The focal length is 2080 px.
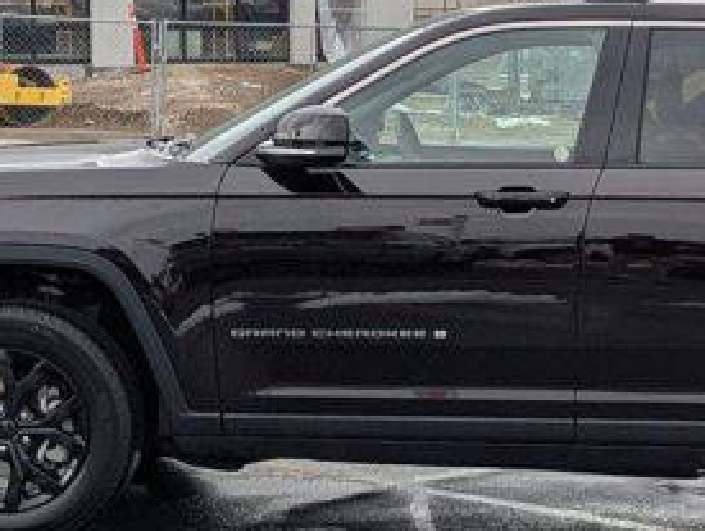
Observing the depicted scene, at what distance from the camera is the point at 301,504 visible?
26.0 ft

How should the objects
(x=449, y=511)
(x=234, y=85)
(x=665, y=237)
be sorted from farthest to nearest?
(x=234, y=85) > (x=449, y=511) > (x=665, y=237)

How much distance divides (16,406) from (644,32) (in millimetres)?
2427

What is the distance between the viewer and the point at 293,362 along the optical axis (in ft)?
22.4

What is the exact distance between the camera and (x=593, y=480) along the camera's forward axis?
8349mm

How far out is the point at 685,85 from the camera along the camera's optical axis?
22.0 feet

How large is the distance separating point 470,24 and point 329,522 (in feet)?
6.42

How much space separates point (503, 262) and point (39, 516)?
179 centimetres

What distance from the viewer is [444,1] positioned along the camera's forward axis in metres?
59.6

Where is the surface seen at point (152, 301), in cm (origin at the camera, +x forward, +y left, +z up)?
(687, 65, -12)

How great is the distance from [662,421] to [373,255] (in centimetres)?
108

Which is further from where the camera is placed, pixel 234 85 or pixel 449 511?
pixel 234 85

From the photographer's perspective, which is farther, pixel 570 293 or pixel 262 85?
pixel 262 85

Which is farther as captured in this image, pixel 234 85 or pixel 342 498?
pixel 234 85

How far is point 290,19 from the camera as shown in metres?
39.7

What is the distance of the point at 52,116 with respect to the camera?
1238 inches

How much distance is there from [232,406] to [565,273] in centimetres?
118

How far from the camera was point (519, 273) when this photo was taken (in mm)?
6657

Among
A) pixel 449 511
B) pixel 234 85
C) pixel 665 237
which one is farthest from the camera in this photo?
pixel 234 85

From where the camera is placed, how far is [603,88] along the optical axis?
6.75 metres

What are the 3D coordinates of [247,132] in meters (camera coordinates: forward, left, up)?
(6.92, 0.35, 0.44)

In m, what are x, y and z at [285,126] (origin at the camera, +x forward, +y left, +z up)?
(6.68, 0.21, 0.44)

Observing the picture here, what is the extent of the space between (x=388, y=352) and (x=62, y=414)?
3.71ft
